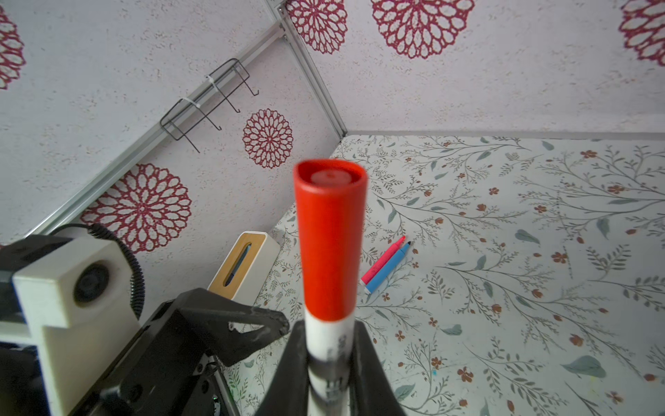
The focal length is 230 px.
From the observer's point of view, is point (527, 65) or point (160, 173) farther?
point (160, 173)

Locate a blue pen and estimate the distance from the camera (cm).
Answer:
[389, 268], 43.4 cm

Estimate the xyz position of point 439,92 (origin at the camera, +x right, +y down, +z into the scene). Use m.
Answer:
(0.263, -0.247, 0.560)

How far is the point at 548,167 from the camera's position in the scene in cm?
40.6

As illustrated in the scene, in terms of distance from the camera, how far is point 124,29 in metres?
0.481

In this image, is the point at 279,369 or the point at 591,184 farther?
the point at 591,184

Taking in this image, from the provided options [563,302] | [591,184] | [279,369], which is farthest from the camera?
[591,184]

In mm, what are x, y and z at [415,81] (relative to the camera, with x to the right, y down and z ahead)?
(210, -280, 577)

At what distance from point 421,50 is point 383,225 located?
1.222 feet

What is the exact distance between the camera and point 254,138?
2.304 ft

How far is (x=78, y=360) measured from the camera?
0.116 m

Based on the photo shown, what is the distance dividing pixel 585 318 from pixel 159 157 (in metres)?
0.807

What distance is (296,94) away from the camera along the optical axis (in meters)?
0.763

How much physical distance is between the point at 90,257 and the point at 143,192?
1.843 ft

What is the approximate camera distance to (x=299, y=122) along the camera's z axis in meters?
0.788

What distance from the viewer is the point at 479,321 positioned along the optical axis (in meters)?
0.327

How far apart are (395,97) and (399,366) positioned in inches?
23.27

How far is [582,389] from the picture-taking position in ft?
0.813
